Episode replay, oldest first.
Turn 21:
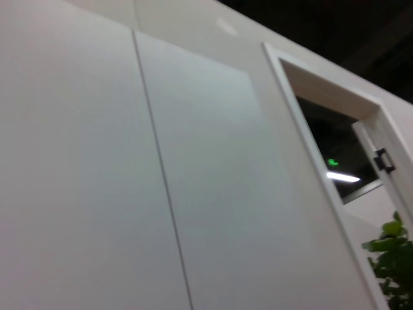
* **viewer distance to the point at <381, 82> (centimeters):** 442.4
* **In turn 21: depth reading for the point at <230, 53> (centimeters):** 124.0
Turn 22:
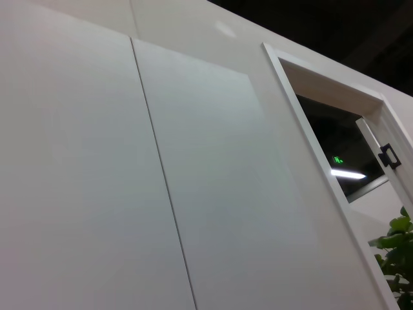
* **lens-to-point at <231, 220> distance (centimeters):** 81.3
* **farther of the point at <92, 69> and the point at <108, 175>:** point at <92, 69>
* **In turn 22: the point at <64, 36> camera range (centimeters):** 79.2
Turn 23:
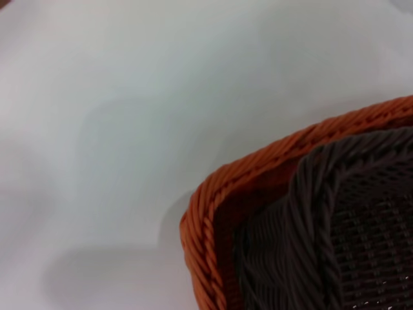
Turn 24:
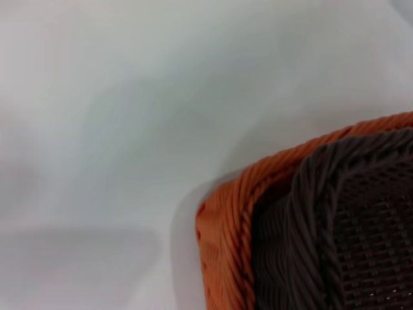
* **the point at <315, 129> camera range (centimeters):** 33.4
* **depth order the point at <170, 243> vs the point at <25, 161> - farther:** point at <170, 243>
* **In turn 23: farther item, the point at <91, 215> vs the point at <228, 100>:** point at <228, 100>
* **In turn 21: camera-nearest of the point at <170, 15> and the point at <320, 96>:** point at <170, 15>
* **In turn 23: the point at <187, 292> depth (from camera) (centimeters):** 30.1
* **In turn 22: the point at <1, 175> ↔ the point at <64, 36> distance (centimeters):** 36.0
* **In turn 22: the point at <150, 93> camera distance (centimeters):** 86.6
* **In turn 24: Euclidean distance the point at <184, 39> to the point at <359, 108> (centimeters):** 18.2
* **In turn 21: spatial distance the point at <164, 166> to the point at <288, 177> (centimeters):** 43.9
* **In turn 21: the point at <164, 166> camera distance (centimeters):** 76.6
